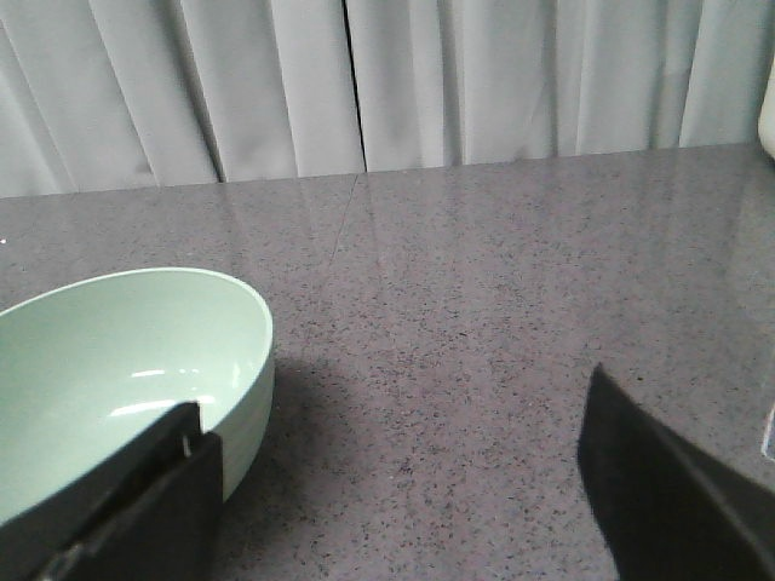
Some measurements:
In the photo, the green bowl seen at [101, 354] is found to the left of the gripper.
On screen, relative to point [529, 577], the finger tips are higher.
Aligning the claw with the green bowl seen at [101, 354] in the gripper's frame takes 7.5 inches left and 4.6 inches down.
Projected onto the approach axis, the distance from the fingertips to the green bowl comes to 10.0 inches.
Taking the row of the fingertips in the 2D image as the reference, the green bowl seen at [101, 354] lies above it.
